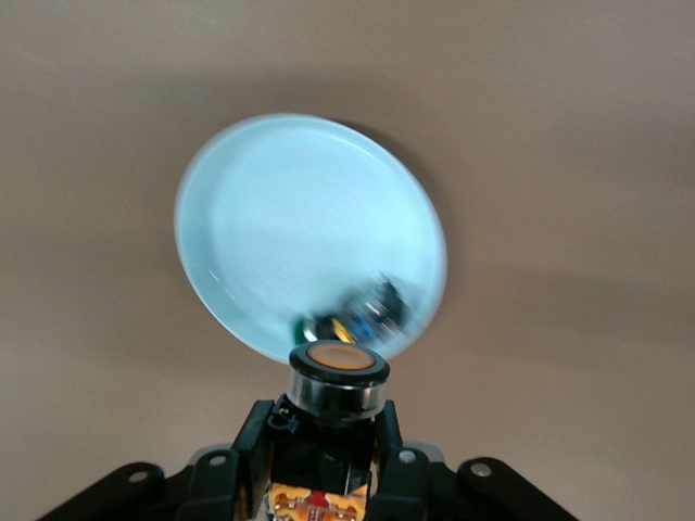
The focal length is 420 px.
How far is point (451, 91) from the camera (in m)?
0.238
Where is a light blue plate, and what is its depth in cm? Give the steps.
Pixel: (295, 208)
Edges: (177, 244), (441, 230)
Apparent size = √((441 - 177)² + (244 - 230)²) = 264 px
Actual size ≈ 18.5 cm
Distance from the camera = focal length · actual size / apparent size = 420 · 18.5 / 264 = 29.4 cm
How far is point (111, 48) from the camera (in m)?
0.267
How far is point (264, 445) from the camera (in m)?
0.141
